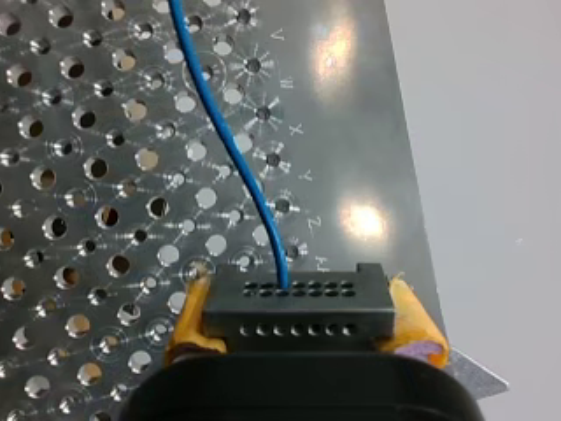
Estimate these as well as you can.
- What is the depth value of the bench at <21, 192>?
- 8.2in or so.
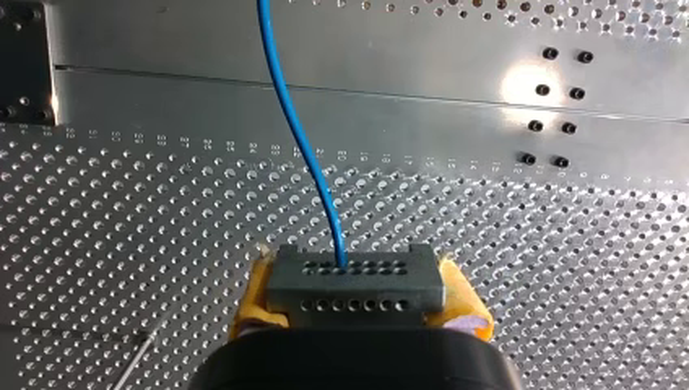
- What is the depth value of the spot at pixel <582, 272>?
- 18.8in or so.
